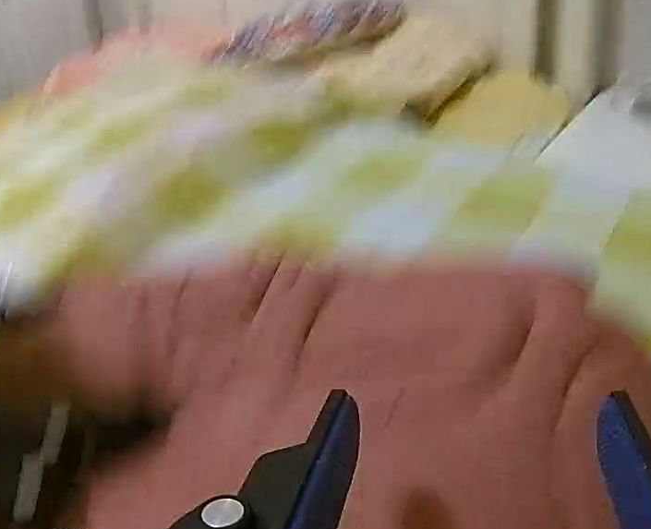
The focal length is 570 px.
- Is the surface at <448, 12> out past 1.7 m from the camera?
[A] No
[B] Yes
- A
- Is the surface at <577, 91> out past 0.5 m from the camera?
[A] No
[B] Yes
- B
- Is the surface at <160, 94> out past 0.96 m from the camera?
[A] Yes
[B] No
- B
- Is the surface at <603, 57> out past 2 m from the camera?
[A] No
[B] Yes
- A
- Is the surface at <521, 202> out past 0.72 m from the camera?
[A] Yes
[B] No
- B
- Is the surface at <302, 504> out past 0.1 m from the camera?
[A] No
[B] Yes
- A
